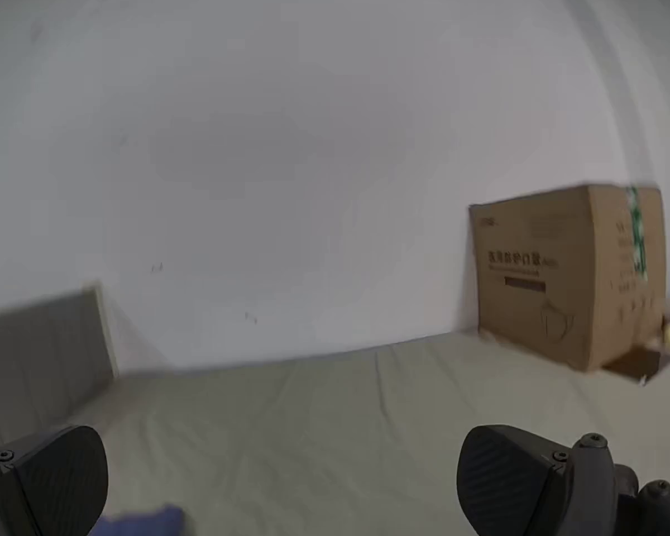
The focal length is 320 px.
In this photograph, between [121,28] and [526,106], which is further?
[526,106]

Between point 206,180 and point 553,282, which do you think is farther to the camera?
point 206,180

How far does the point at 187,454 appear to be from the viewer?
0.52 meters

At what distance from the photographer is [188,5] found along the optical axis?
979 millimetres

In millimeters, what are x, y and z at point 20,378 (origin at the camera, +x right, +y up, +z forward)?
(-782, -287, 491)

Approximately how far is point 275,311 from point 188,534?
843mm

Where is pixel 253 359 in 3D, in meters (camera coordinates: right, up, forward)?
(-0.296, -0.342, 1.118)

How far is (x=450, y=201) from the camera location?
4.035ft

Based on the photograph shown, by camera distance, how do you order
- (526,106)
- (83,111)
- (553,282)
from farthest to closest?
(526,106) → (83,111) → (553,282)

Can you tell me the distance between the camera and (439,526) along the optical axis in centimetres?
34.5

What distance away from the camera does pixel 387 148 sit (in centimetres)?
116.8

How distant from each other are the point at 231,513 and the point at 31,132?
1.61m

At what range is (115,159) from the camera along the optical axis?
97.3cm

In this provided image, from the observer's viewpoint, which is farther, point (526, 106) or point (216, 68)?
point (526, 106)

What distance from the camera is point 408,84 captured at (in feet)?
3.83

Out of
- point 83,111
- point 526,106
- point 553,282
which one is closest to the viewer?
point 553,282

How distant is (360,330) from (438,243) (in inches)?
18.10

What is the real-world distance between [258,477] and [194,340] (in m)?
0.72

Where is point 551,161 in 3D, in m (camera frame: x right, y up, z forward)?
(1.109, 0.523, 1.322)

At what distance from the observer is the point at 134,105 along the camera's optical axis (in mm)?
973

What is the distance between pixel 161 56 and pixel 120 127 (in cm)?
35.5

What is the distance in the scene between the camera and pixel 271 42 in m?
1.06

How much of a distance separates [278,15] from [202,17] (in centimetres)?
32.9
